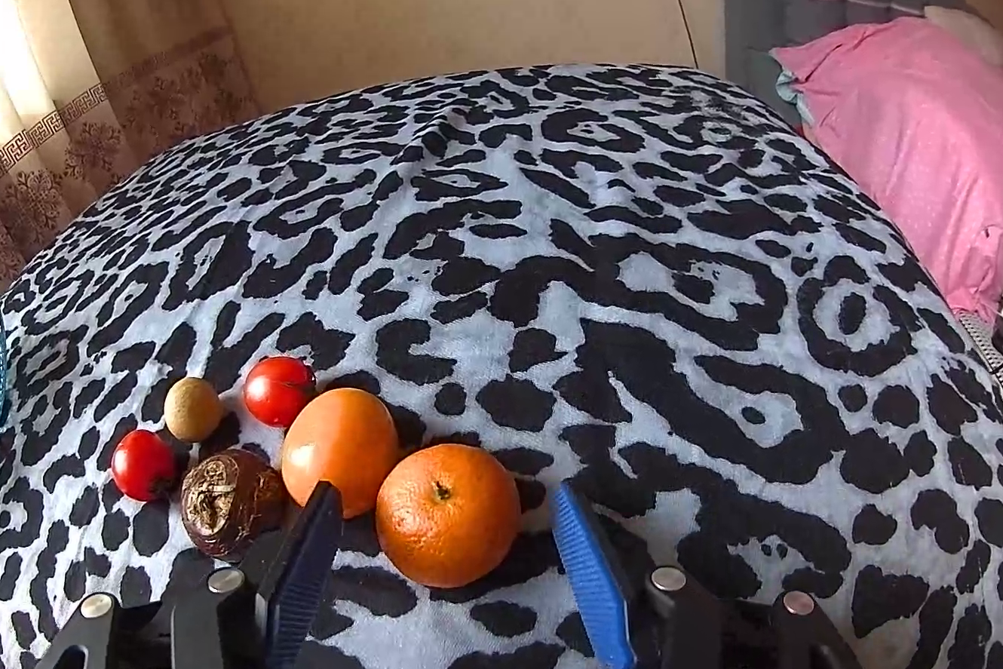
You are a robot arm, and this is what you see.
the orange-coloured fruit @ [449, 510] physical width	0.038 m
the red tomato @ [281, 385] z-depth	0.162 m
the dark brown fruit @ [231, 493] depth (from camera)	0.134 m
